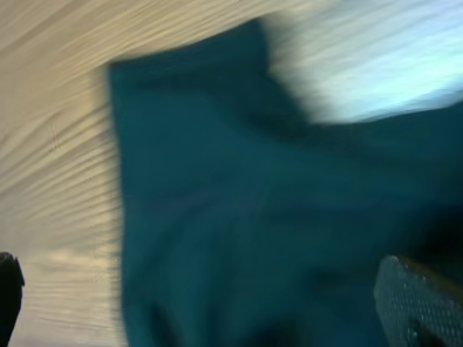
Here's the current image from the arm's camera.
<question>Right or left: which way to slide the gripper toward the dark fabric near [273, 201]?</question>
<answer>right</answer>
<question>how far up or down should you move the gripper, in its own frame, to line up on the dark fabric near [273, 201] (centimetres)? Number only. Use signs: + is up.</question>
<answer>-5.2</answer>
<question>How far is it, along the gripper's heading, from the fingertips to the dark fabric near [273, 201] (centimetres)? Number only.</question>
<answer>10.9</answer>
